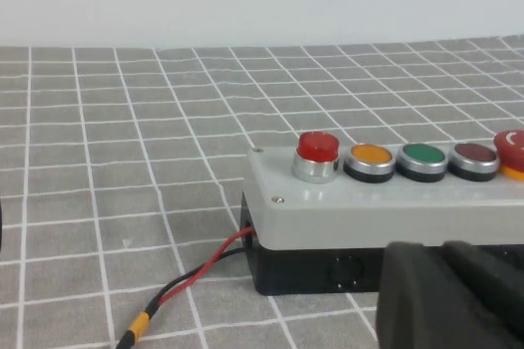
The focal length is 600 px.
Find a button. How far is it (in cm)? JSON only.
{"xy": [420, 162], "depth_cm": 36.2}
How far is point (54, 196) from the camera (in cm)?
45.8
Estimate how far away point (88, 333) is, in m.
0.338
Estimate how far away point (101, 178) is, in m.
0.484
